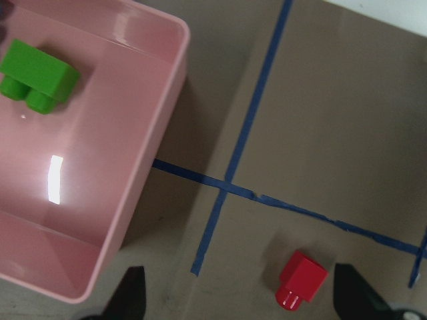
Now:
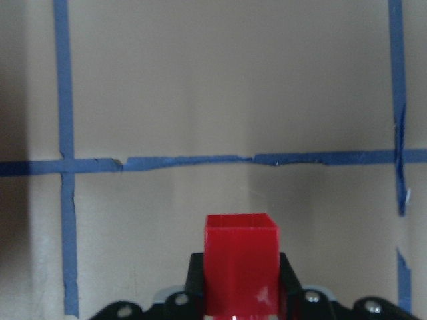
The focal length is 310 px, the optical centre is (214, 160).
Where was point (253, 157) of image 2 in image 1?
[334, 221]
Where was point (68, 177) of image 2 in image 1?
[223, 192]
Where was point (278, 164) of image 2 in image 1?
[348, 230]
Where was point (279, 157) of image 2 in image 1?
[349, 227]
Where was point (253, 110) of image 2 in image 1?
[345, 193]
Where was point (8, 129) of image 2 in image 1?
[199, 152]
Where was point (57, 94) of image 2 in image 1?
[235, 142]
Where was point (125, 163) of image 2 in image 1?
[259, 196]
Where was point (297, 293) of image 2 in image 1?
on the gripper
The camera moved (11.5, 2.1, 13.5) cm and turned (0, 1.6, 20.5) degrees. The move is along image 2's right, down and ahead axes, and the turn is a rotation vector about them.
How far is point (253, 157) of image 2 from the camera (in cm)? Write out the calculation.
Same point in image 1: (334, 221)
Lens distortion: small
Without the rotation = (334, 221) rotated by (0, -1.6, -20.5) degrees = (338, 176)
Parallax in x = 338 - 253 = 85 px
Pixels from centre = 338 - 214 = 124 px
Depth = (focal length * move right - pixels from centre * move ahead) / parallax = (310 * 11.5 - 124 * 13.5) / 85 = (3565 - 1674) / 85 = 1891 / 85 = 22.2 cm
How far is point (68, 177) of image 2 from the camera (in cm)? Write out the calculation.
Same point in image 1: (223, 192)
Lens distortion: small
Without the rotation = (223, 192) rotated by (0, -1.6, -20.5) degrees = (225, 188)
Parallax in x = 225 - 68 = 157 px
Pixels from centre = 225 - 214 = 11 px
Depth = (focal length * move right - pixels from centre * move ahead) / parallax = (310 * 11.5 - 11 * 13.5) / 157 = (3565 - 148.5) / 157 = 3416.5 / 157 = 21.8 cm
